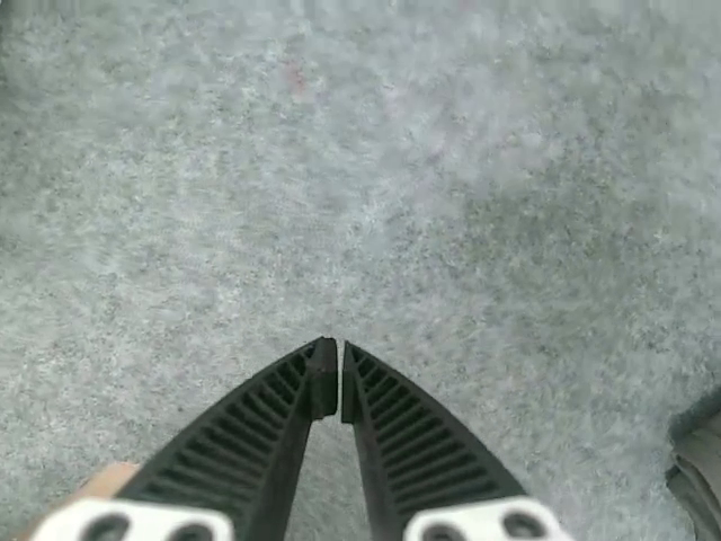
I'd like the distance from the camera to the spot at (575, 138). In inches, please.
approximately 9.0 in
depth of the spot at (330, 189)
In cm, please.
approximately 22.4 cm
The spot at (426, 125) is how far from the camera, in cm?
approximately 22.3 cm
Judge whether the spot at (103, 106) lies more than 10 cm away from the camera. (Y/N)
Y
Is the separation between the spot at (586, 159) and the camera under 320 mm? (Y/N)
Y
